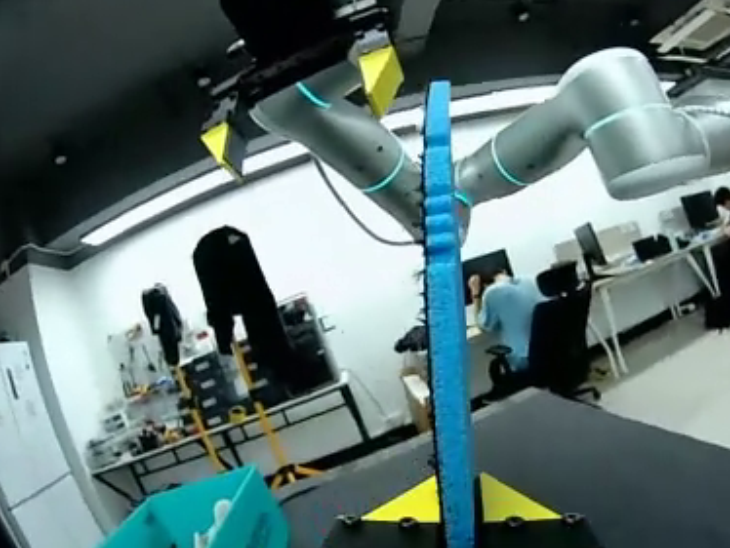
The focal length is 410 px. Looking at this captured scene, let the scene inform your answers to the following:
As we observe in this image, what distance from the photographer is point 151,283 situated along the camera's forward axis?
130.52 inches

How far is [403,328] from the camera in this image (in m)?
3.289

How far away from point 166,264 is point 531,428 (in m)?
3.349

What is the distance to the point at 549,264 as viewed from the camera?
340.4 centimetres

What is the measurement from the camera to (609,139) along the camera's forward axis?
387mm

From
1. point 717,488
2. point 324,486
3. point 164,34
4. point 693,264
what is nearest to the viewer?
point 717,488

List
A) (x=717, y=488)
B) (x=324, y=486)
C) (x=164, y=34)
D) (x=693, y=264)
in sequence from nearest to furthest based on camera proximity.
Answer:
(x=717, y=488) → (x=324, y=486) → (x=164, y=34) → (x=693, y=264)

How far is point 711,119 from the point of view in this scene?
1.187ft

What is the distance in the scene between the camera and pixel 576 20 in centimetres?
314.9

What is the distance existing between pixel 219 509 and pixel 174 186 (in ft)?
9.410

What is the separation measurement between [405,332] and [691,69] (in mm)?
4346

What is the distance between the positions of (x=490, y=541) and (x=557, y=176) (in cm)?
399.0

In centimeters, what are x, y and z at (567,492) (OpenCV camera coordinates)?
(28.2, 31.9, 48.5)

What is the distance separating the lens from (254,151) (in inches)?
118.06

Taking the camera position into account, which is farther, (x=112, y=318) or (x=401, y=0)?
(x=112, y=318)

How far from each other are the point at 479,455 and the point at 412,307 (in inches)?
101.34

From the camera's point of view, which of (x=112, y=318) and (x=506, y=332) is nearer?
(x=506, y=332)

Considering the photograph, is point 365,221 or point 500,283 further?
point 365,221

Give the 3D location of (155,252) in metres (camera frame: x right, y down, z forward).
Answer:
(-1.898, -0.233, 3.357)

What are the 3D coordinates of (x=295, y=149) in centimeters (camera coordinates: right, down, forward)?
(-56.5, -96.0, 307.4)

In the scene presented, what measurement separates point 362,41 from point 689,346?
3545 millimetres

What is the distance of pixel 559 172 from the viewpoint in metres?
3.515

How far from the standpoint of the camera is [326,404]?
3.261 meters
